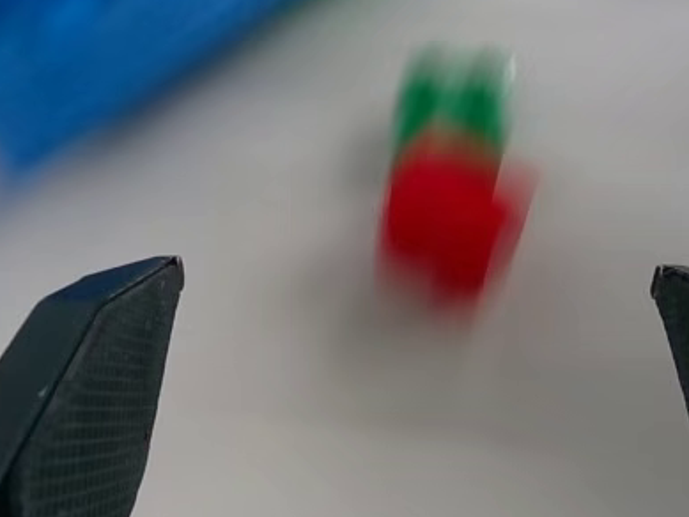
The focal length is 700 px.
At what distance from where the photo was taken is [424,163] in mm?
200

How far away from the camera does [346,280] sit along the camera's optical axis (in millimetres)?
197

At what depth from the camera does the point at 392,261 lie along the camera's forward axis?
198 mm

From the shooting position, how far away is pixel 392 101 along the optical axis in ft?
0.781

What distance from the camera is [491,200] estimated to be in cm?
19.2

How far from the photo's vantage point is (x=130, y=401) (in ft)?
0.267

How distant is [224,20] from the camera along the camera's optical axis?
0.757 feet

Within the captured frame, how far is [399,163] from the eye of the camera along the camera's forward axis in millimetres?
211

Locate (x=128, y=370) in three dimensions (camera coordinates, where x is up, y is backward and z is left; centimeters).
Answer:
(-1.3, -8.2, 2.5)

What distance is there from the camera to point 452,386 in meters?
0.177
